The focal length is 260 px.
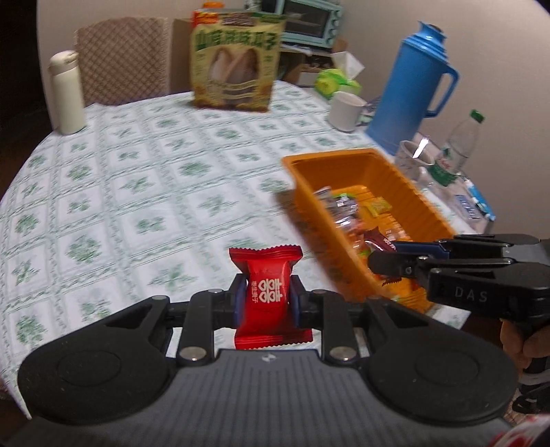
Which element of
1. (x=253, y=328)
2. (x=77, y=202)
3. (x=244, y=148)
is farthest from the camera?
(x=244, y=148)

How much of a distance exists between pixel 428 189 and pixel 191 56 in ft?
1.98

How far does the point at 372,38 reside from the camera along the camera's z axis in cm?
105.1

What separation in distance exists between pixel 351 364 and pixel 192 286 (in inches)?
9.69

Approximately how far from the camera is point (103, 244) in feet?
0.92

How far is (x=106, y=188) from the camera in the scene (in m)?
0.34

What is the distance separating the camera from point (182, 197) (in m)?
0.36

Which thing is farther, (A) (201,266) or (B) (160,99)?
(B) (160,99)

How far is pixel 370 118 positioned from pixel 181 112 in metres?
0.53

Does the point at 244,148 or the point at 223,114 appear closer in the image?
the point at 244,148

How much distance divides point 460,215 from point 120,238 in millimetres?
653

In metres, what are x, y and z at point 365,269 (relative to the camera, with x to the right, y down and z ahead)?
(0.103, 0.055, 0.254)

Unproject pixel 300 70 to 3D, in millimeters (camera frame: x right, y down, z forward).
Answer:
(174, -799, 1225)

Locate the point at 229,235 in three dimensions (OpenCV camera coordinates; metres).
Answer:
(-0.050, 0.023, 0.332)

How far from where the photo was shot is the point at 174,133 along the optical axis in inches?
18.56

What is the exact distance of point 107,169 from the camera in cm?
37.1

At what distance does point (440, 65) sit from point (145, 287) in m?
0.70

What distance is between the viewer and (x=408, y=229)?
39.0 centimetres

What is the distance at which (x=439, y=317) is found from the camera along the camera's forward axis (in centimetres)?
29.5

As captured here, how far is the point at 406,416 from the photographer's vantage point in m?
0.04

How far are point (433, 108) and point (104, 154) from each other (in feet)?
4.12

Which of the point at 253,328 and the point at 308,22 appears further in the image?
the point at 308,22

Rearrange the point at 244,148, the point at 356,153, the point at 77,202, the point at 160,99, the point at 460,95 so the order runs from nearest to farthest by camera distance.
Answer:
the point at 77,202 < the point at 356,153 < the point at 244,148 < the point at 160,99 < the point at 460,95
